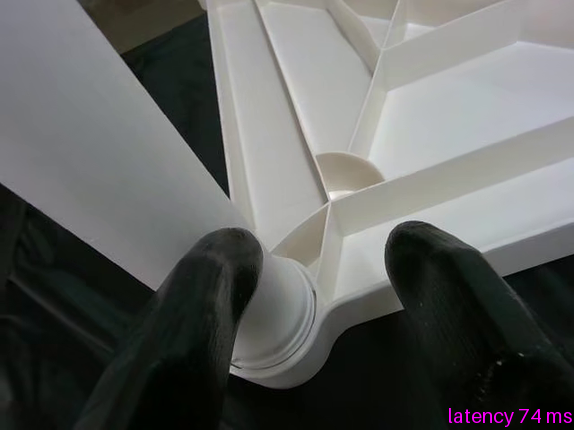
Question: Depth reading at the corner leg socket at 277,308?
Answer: About 10.8 cm.

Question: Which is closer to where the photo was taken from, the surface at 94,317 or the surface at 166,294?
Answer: The surface at 166,294.

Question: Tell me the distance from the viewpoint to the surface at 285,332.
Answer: About 11.2 cm.

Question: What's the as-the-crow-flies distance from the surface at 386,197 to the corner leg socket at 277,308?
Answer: About 6.5 cm.

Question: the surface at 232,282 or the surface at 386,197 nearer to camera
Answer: The surface at 232,282.

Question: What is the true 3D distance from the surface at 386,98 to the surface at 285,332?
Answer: About 15.0 cm.

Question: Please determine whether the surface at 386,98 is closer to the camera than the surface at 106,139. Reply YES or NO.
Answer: NO.

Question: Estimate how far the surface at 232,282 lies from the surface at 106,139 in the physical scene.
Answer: About 3.8 cm.

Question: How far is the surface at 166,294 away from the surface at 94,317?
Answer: About 17.1 cm.

